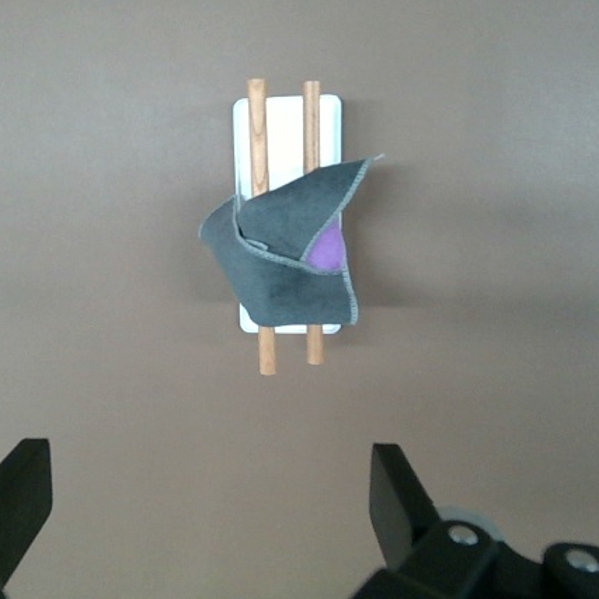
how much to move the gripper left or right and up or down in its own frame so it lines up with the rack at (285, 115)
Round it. 2 in to the right, 7 in up
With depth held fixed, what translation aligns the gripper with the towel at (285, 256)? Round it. 2 in to the right, 2 in up
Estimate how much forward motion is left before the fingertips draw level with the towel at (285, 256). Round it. 11 in
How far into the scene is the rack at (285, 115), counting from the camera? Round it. 21 in
